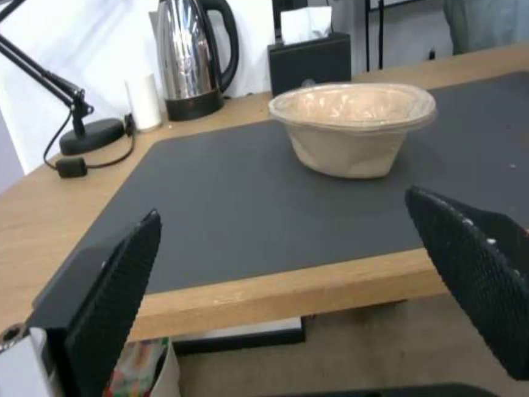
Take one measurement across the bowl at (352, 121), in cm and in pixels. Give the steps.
Physical span ≈ 11.8 cm
Edge pixels: (352, 83), (352, 178)
Span in pixels = 178 − 83 = 95 px
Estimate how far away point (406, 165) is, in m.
0.340
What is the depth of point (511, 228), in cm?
8.7
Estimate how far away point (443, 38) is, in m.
2.384
